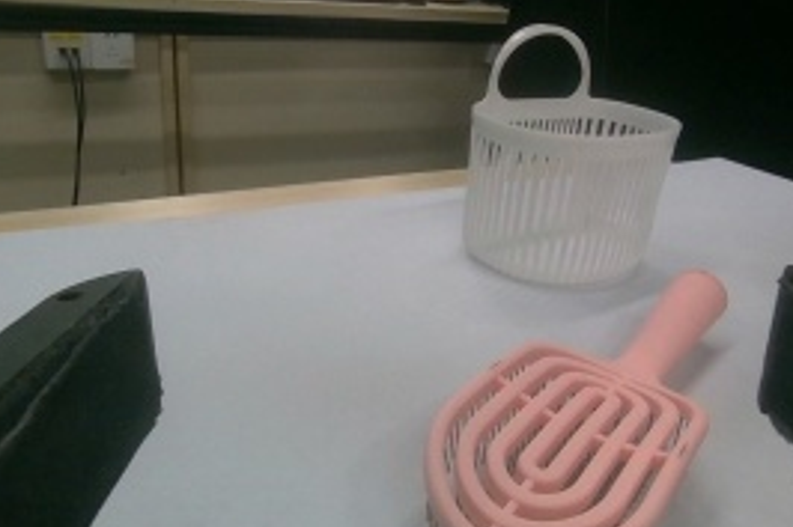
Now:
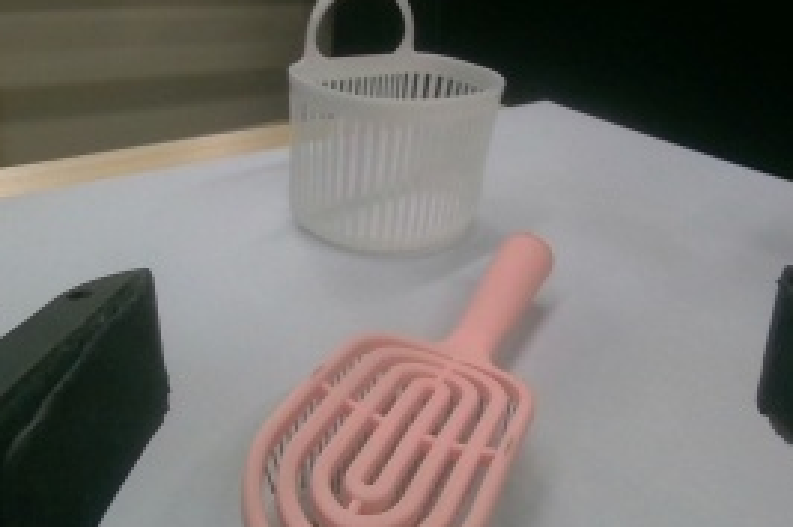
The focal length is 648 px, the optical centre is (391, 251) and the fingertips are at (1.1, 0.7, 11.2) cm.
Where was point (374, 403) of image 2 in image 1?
[546, 401]
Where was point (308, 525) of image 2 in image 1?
[484, 494]
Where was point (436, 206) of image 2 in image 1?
[606, 243]
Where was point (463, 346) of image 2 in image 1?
[632, 367]
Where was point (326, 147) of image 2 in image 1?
[502, 180]
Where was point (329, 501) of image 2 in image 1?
[504, 477]
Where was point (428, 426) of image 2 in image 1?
[599, 427]
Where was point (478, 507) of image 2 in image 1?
[650, 502]
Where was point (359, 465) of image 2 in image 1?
[532, 451]
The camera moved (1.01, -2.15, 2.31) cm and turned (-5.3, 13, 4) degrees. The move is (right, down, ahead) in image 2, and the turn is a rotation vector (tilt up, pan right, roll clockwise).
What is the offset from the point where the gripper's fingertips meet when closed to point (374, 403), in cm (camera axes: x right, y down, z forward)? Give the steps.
Match in image 1: (546, 401)
Lens distortion: small
Without the rotation = (546, 401) rotated by (5.3, -13, -4) degrees = (402, 330)
Parallax in y = 330 - 403 = -73 px
Pixels from centre = 330 - 251 = 79 px
Depth = (focal length · move down - pixels from centre · move ahead) / parallax = (648 · (-2.15) - 79 · 2.31) / (-73) = (-1393.2 - 182.49) / (-73) = -1575.69 / (-73) = 21.6 cm
Right of the camera = (x - centre x) · depth / focal length = (374 - 391) · 21.6 / 648 = -0.6 cm
Down from the camera = (y - centre y) · depth / focal length = (403 - 251) · 21.6 / 648 = 5.1 cm
Offset = (right, down, depth) - fingertips = (-0.6, 5.1, 21.6) - (1.1, 0.7, 11.2) = (-1.7, 4.4, 10.4) cm
Between the fingers? no
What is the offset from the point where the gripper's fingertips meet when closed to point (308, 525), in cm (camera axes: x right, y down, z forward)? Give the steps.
Match in image 1: (484, 494)
Lens distortion: small
Without the rotation = (484, 494) rotated by (5.3, -13, -4) degrees = (350, 424)
Parallax in y = 424 - 525 = -101 px
Pixels from centre = 424 - 251 = 173 px
Depth = (focal length · move down - pixels from centre · move ahead) / parallax = (648 · (-2.15) - 173 · 2.31) / (-101) = (-1393.2 - 399.63) / (-101) = -1792.83 / (-101) = 17.8 cm
Right of the camera = (x - centre x) · depth / focal length = (308 - 391) · 17.8 / 648 = -2.3 cm
Down from the camera = (y - centre y) · depth / focal length = (525 - 251) · 17.8 / 648 = 7.5 cm
Offset = (right, down, depth) - fingertips = (-2.3, 7.5, 17.8) - (1.1, 0.7, 11.2) = (-3.4, 6.8, 6.6) cm
Between the fingers? no
